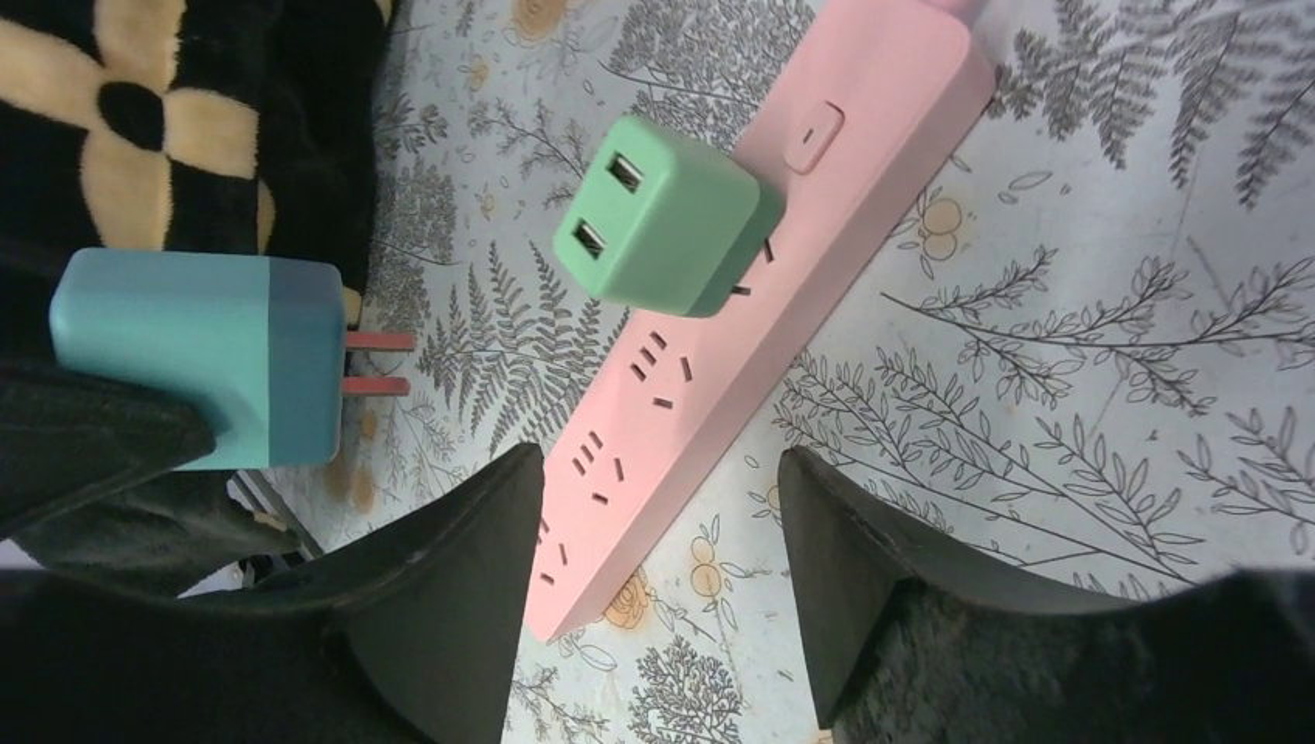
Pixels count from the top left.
Were the two exactly the same model, which would appear bigger in this gripper's view, the teal plug at x=203, y=357 or the pink power strip? Return JSON.
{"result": "the teal plug"}
Consider two claims. First: the pink power strip is farther from the lens than the teal plug at x=203, y=357. Second: the teal plug at x=203, y=357 is farther from the lens than the pink power strip. Which one is correct, the first claim or the second claim? Return JSON.
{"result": "the first claim"}
To slide the teal plug at x=203, y=357 away from the pink power strip, which way do I push it, right or left, from the camera's view? Return JSON.
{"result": "left"}
If the gripper drifted off the teal plug at x=203, y=357 and ended up over the pink power strip, which way did it drift, left or right? Return JSON.
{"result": "right"}
